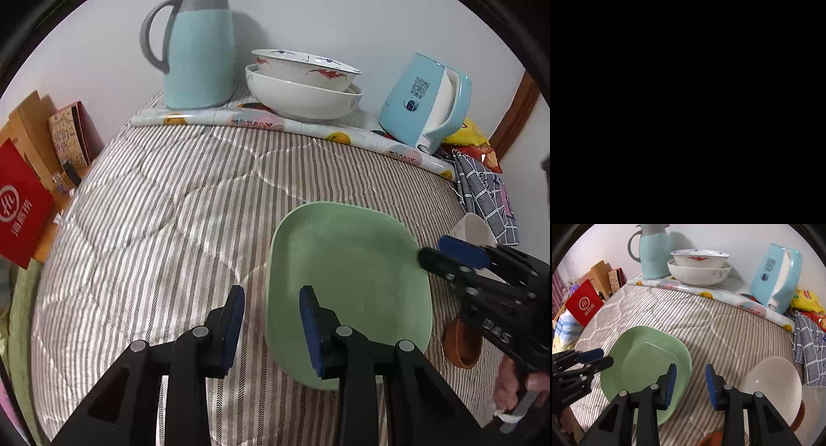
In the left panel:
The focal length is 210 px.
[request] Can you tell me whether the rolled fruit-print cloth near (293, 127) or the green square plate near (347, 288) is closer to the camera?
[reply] The green square plate
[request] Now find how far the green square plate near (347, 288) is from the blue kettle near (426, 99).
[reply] Approximately 357 mm
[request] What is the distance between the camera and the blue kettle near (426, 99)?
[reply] Approximately 233 mm
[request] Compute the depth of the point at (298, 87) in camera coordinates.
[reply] Approximately 214 mm
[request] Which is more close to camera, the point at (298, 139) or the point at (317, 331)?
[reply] The point at (317, 331)
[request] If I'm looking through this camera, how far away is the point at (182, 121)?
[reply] Approximately 258 mm
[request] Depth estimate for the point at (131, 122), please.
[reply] Approximately 246 mm
